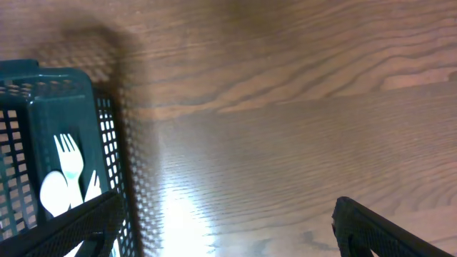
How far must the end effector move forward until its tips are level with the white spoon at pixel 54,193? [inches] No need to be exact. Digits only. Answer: 6
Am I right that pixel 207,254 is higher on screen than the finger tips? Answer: no
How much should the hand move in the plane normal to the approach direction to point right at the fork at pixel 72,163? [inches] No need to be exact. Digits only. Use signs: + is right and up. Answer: (-7, -3)
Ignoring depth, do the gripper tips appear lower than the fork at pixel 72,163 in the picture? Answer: yes
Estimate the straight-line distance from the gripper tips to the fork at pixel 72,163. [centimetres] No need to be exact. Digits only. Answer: 26
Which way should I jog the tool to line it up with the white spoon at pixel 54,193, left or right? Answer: left
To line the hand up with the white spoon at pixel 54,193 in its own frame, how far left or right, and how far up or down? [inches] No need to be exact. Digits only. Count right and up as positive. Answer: (-8, -4)
